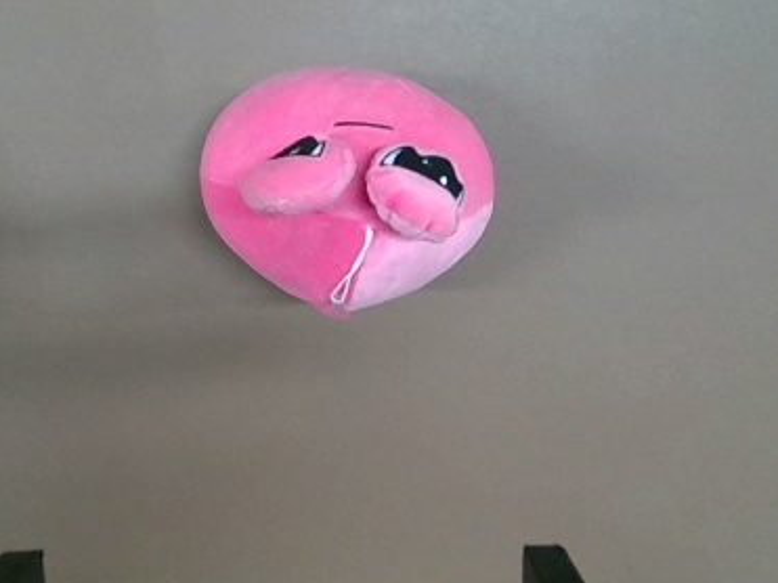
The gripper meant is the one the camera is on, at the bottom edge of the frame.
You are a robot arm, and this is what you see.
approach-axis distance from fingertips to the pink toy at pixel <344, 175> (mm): 261
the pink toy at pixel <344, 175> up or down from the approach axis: up
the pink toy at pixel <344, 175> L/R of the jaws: right
